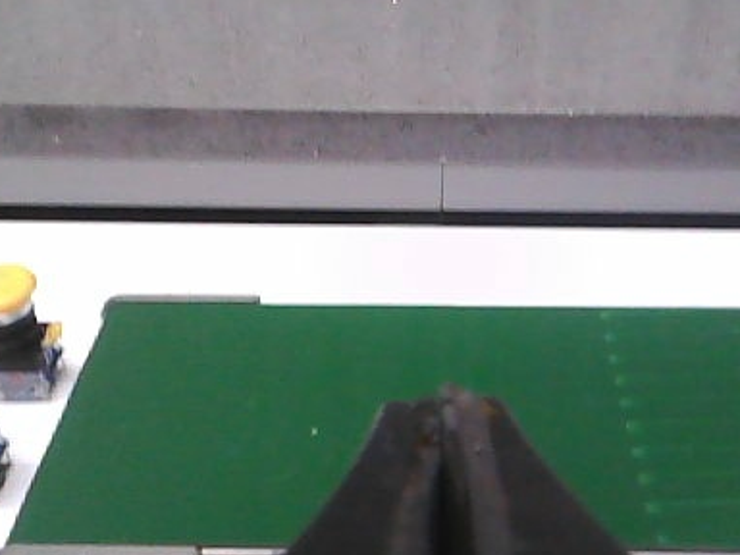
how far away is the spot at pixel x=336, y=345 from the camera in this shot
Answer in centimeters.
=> 46.7 cm
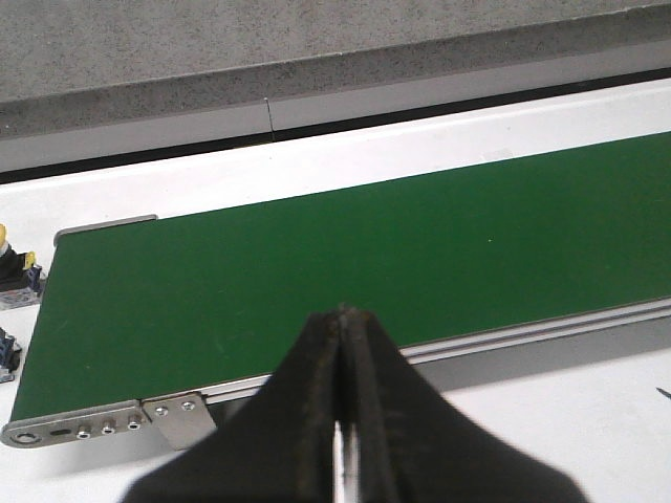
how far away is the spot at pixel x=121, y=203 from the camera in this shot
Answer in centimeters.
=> 51.9 cm
